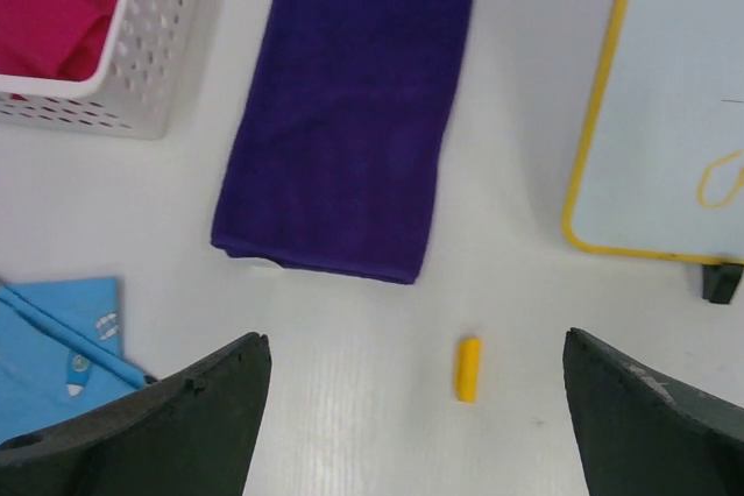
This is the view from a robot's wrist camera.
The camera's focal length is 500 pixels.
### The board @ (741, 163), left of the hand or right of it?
Right

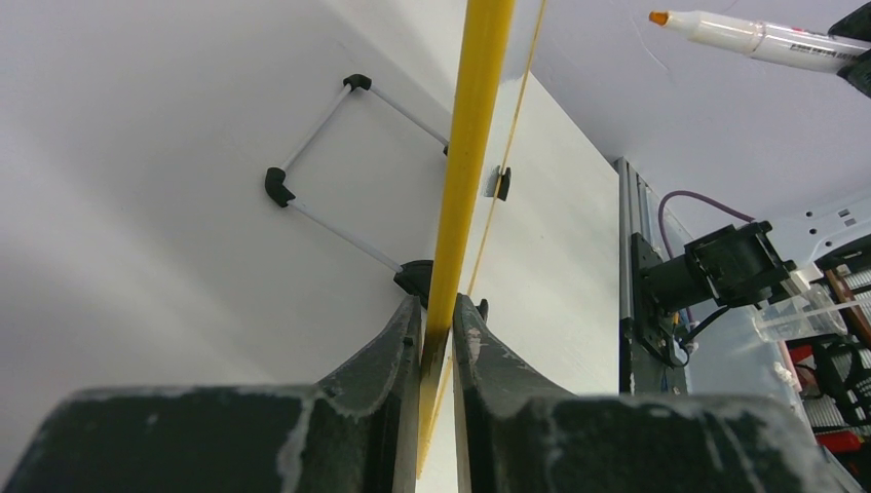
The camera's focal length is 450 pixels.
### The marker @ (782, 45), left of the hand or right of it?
Right

